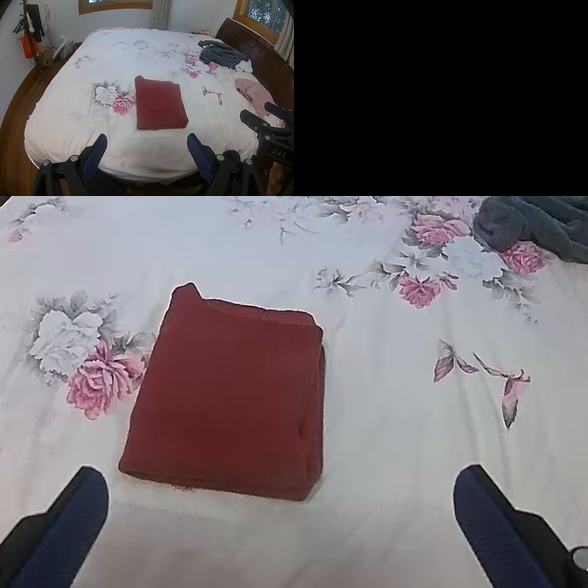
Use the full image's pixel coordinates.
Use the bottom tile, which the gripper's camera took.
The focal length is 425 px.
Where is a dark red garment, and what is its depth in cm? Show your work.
Location: (229, 403)
Edges: (144, 375), (323, 420)
Span in the image = √((323 − 144)² + (420 − 375)²) = 185 px
Physical span ≈ 24.4 cm
Depth = focal length × physical span / span in the image = 425 × 24.4 / 185 = 56.1 cm
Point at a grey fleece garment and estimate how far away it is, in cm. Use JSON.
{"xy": [576, 210], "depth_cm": 84.0}
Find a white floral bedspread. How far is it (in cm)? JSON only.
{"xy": [384, 400], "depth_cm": 58.1}
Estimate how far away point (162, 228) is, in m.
0.88
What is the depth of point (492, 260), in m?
0.83
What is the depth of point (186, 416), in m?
0.51
